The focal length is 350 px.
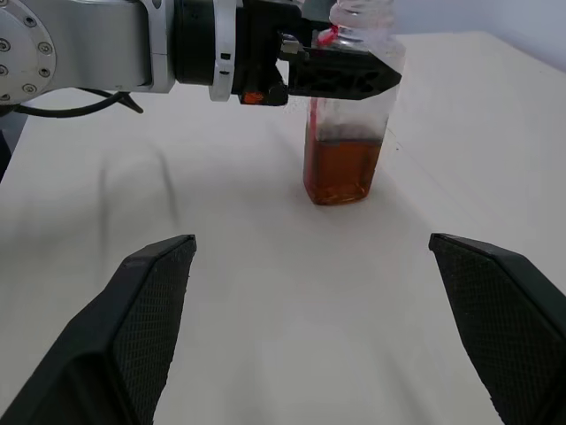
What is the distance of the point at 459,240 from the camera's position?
0.295 feet

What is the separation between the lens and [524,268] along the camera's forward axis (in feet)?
0.24

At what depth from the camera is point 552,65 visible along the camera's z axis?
0.57 m

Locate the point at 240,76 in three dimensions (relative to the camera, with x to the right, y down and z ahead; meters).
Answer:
(-0.022, -0.080, 0.203)

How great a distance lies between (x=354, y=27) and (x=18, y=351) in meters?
0.28

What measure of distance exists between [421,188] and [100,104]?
30.0cm

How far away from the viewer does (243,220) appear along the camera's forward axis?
0.933 ft

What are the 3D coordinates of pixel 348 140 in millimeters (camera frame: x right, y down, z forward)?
(52, -55, 262)

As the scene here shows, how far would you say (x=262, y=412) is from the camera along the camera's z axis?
184 millimetres

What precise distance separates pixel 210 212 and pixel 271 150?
0.10 m

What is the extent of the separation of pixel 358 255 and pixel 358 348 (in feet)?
0.24

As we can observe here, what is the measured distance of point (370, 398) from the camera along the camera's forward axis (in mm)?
192

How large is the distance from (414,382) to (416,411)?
1.5 cm

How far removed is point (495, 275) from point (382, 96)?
191 mm

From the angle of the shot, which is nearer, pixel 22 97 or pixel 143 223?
pixel 22 97

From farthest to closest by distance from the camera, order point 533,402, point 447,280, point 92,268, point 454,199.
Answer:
point 454,199 > point 92,268 > point 447,280 > point 533,402

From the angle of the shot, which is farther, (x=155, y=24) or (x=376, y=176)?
(x=376, y=176)

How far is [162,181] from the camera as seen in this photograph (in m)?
0.32

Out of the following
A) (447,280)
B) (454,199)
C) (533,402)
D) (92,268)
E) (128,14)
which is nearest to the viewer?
(533,402)

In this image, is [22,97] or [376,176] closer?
[22,97]

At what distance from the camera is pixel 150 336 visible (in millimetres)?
69

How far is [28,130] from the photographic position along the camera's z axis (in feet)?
1.20

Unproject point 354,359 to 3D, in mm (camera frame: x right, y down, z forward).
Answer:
(45, 87, 207)
